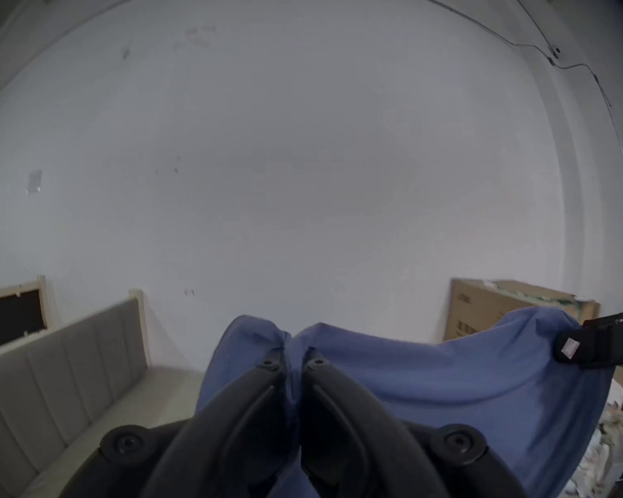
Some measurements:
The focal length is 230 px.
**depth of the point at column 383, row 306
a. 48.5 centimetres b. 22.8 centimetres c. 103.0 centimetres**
c. 103.0 centimetres

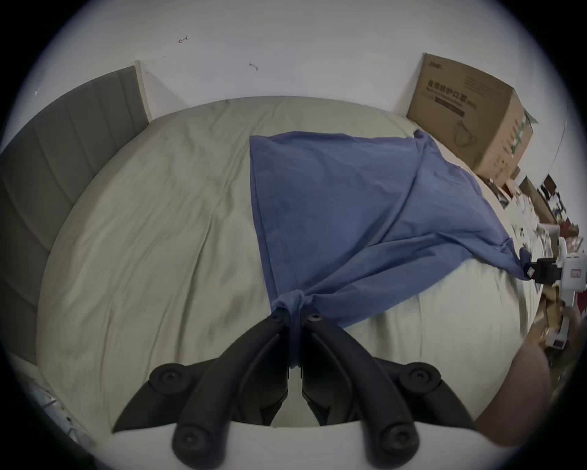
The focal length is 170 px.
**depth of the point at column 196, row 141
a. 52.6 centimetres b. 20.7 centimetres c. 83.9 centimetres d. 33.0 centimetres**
d. 33.0 centimetres

